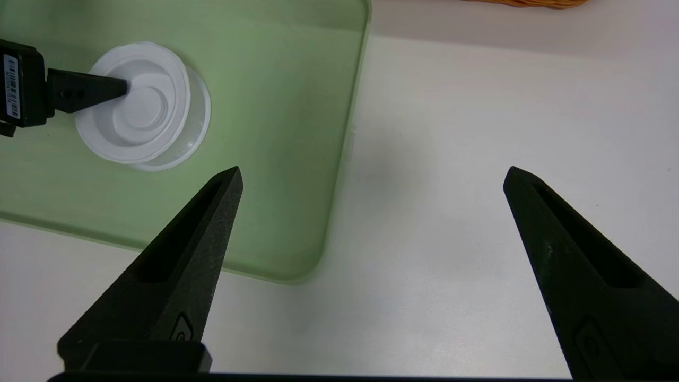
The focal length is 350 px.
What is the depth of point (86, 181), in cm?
31.9
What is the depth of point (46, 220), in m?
0.319
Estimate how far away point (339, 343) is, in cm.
27.6
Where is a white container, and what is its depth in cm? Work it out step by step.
Position in the image: (142, 130)
Endpoints: (127, 164), (165, 48)
Apparent size = √((165 - 127)² + (164 - 48)²) = 122 px
Actual size ≈ 10.3 cm
Depth = focal length × actual size / apparent size = 350 × 10.3 / 122 = 29.5 cm
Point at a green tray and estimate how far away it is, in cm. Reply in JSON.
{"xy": [272, 51], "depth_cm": 31.5}
